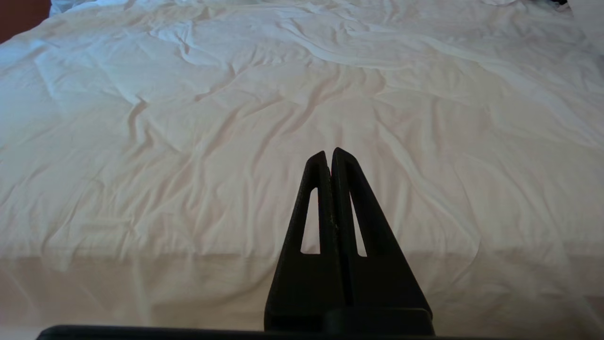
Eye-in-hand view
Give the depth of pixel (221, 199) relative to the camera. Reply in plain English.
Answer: 15.5 in.
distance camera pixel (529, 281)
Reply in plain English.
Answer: About 14.2 in from the camera.
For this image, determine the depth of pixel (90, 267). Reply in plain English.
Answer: Its depth is about 14.9 in.
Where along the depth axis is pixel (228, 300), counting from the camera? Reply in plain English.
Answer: Roughly 14.9 in.
